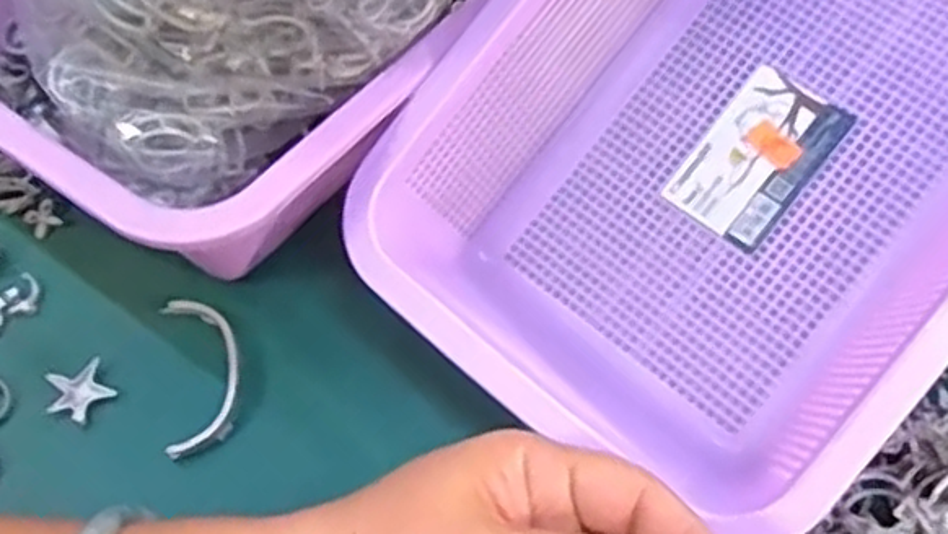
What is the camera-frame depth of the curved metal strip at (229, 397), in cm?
36.7
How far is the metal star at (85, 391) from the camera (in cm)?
36.2
